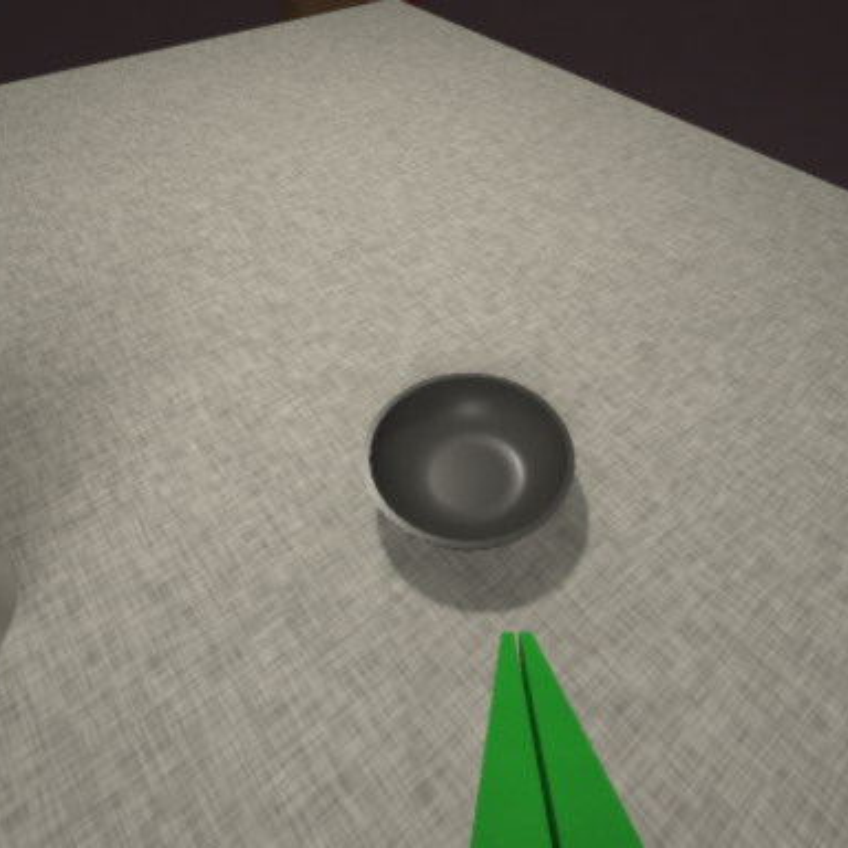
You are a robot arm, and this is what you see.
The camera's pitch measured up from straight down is 38°.
